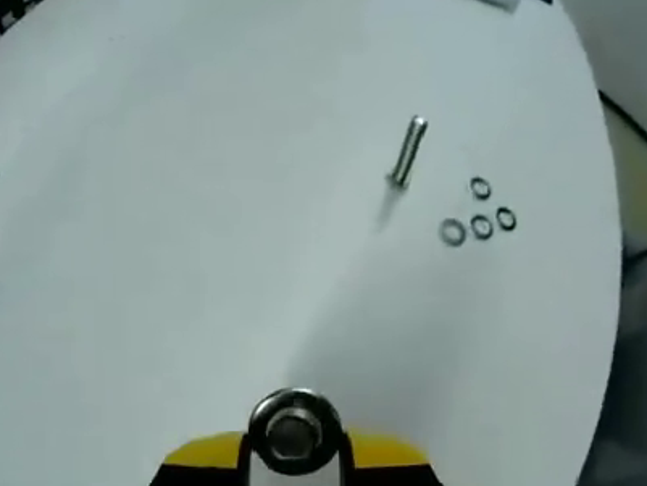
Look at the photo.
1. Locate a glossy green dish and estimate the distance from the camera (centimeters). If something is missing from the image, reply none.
none
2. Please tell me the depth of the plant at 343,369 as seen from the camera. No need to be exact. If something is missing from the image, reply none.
none
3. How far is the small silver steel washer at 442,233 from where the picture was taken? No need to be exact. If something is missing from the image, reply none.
22 centimeters
